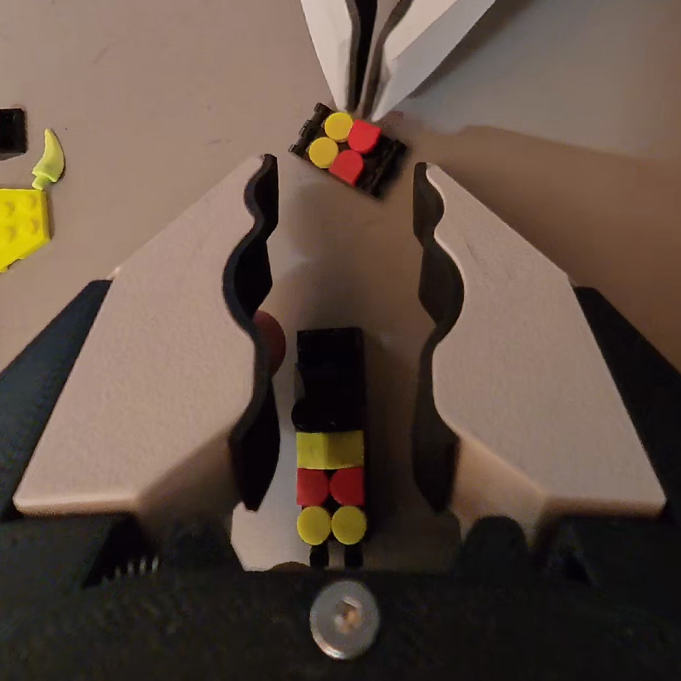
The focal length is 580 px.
- Depth of the small black assembly at (349, 149) from the viewer?
- It's about 14.6 cm away.
- What distance separates the yellow wedge plate at (9, 228) from the camera?
- The yellow wedge plate at (9, 228) sits about 17.4 cm away.
- For the surface at (409, 49) and the surface at (357, 211), whose distance to the camera is larger?
- The farther one is the surface at (357, 211).
- Between the surface at (201, 154) and the surface at (560, 206), which is nearer the lens?
- the surface at (560, 206)
- Checking: how far is the surface at (365, 564) from my camera right now?
- Roughly 15.0 cm from the viewpoint.
- Depth to the surface at (597, 16), please.
- Estimated at 14.1 cm.
